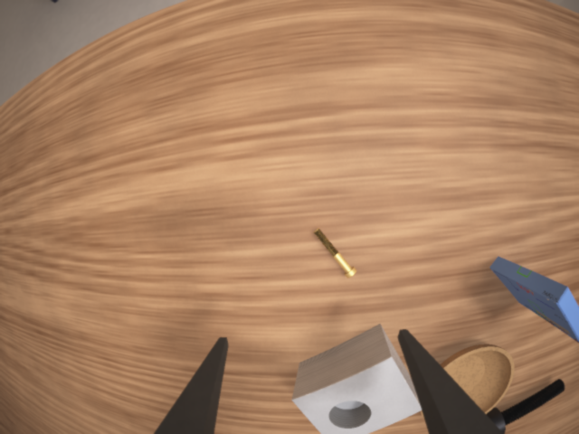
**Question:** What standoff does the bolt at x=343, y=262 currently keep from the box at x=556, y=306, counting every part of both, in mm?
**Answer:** 99 millimetres

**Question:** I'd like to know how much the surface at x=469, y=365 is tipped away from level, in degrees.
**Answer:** 0 deg

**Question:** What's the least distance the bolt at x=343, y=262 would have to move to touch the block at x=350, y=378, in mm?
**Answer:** 43 millimetres

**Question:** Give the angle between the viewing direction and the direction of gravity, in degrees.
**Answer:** 10 deg

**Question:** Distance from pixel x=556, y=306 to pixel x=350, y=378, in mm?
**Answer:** 120 millimetres

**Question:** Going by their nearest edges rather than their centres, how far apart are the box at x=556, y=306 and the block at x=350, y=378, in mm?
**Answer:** 88 millimetres

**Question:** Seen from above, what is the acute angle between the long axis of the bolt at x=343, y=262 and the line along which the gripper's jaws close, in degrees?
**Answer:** 51 deg

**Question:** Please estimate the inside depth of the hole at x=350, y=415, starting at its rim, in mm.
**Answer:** 20 millimetres

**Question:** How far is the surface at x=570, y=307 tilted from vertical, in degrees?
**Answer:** 90 deg

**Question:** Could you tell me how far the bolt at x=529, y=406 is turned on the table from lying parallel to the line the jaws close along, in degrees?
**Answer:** 17 deg

